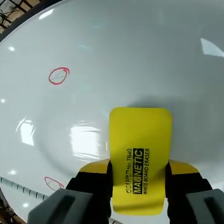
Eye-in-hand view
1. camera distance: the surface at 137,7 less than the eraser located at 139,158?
nope
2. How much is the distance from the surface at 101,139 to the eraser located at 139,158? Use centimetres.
5.6 cm
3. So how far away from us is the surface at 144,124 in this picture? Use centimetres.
8.6 cm
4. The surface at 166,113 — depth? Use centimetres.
8.3 cm
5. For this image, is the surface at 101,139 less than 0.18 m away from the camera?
yep
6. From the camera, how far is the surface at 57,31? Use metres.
0.154 m
